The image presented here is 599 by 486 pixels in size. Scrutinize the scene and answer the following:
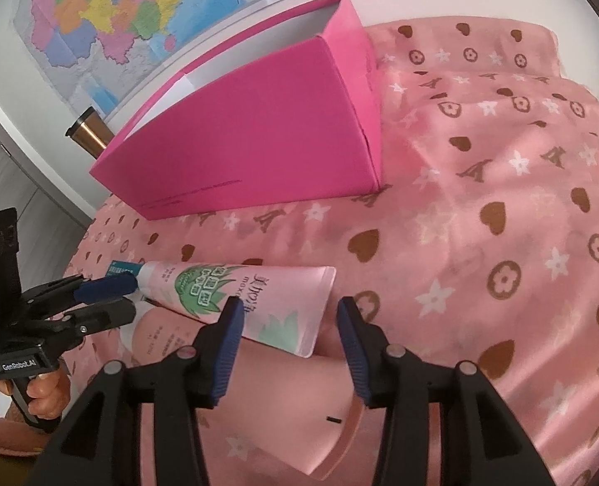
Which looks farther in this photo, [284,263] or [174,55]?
[174,55]

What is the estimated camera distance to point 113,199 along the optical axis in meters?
0.43

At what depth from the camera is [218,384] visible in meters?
0.07

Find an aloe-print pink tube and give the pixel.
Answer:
[233,290]

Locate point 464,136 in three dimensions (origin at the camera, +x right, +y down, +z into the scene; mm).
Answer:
(124, -79, 149)

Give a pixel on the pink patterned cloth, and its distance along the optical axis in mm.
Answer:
(485, 227), 109 mm

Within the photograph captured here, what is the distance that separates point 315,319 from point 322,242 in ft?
0.16

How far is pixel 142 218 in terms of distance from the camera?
0.977ft

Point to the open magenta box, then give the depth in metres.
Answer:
(257, 136), 0.137 metres

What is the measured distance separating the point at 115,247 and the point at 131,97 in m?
0.38

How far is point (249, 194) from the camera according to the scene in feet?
0.63

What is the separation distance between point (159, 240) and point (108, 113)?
543mm

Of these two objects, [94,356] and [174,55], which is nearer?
[94,356]

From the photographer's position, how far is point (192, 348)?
7.6 centimetres

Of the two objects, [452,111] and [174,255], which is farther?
[174,255]

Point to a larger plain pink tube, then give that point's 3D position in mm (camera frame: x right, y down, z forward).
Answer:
(291, 401), at (-3, 70, 97)

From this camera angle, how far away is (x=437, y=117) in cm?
16.1

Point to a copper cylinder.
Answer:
(90,134)

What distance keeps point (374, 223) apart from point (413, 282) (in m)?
0.04

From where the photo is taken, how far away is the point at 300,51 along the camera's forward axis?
0.280 feet

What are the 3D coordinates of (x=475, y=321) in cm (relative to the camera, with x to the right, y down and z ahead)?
(7.9, 3.5, 9.1)

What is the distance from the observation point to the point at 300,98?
4.28 inches
